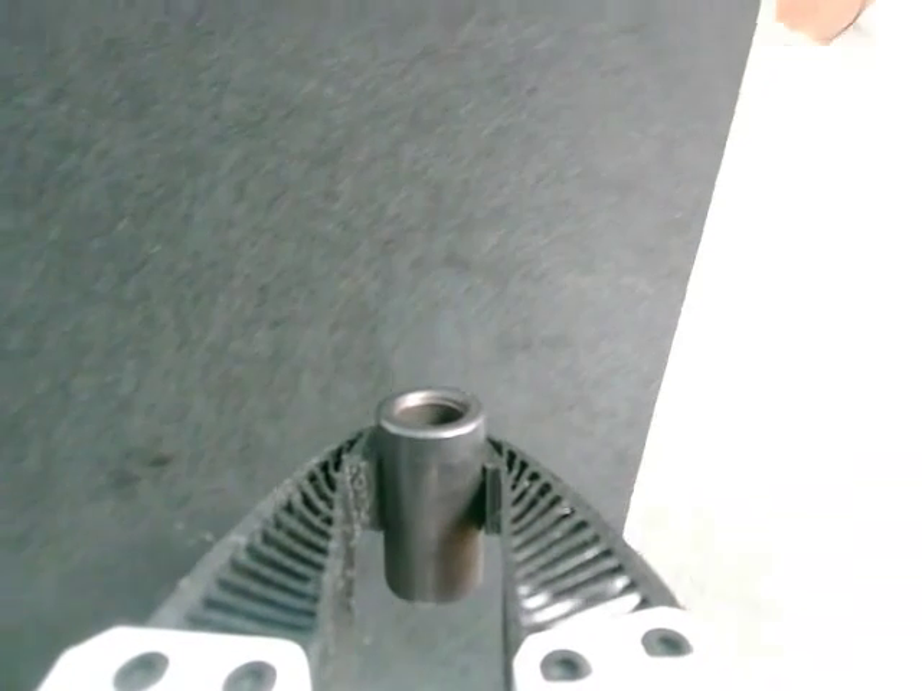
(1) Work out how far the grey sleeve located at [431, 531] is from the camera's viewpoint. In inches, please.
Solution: 4.9 inches
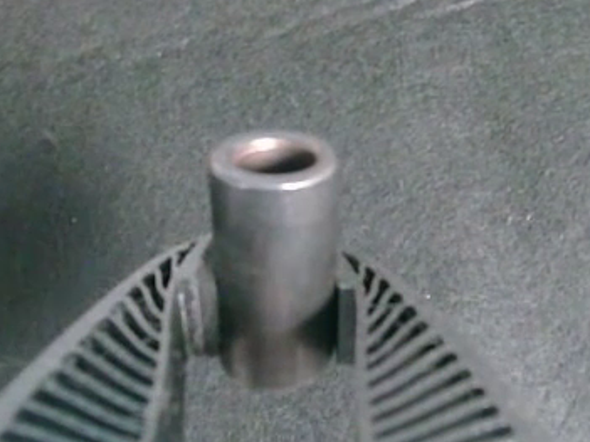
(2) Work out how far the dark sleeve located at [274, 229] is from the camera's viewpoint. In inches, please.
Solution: 4.5 inches
